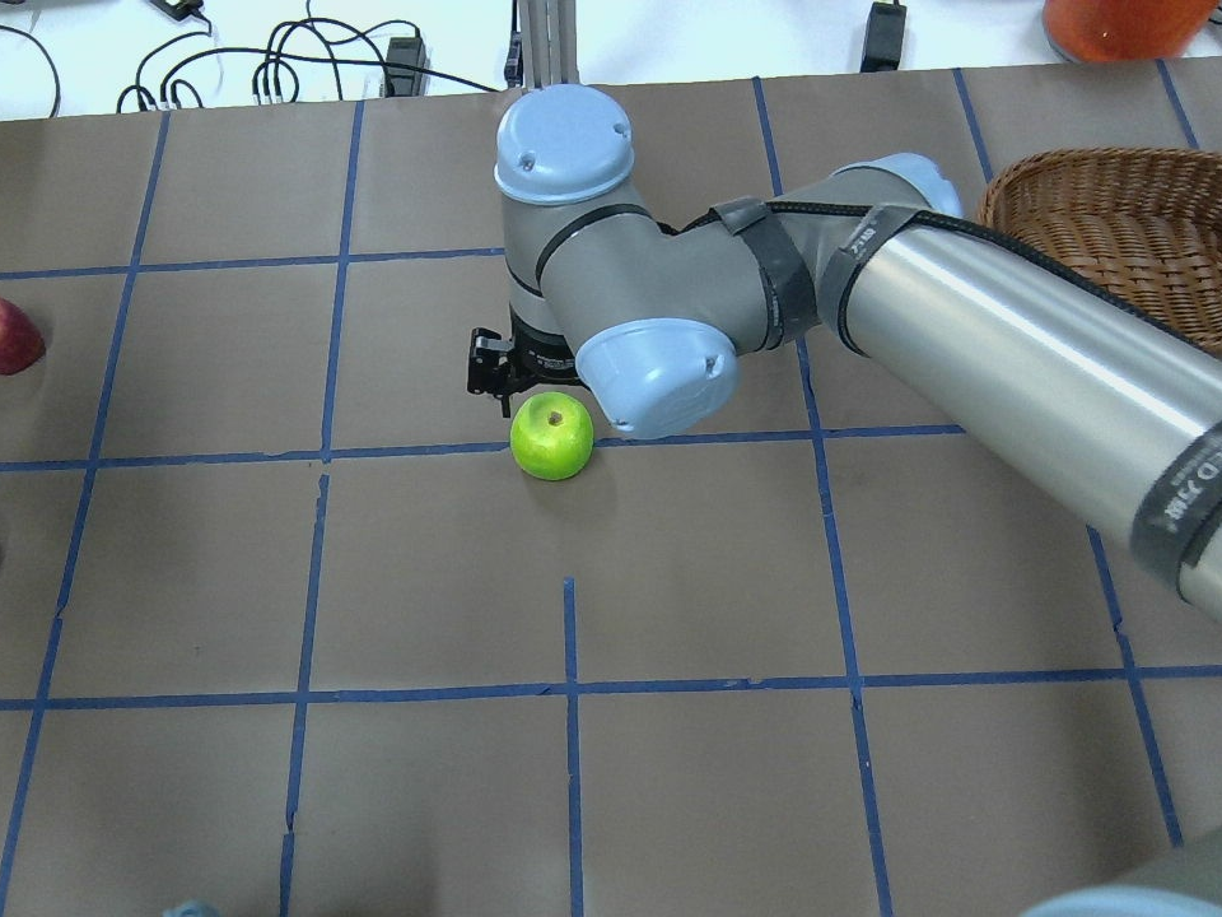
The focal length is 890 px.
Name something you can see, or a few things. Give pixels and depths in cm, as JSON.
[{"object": "orange plastic bucket", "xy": [1081, 31], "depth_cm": 111.8}, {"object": "black power adapter", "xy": [410, 51], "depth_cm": 119.7}]
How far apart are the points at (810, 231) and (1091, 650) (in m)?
0.54
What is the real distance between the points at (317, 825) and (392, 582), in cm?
21.6
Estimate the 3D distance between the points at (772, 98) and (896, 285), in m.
0.73
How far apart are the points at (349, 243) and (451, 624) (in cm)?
45.5
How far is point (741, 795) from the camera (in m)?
0.74
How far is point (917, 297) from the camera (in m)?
0.41
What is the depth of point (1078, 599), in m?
0.80
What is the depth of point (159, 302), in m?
0.99
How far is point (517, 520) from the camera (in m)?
0.86
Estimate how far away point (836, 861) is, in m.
0.72
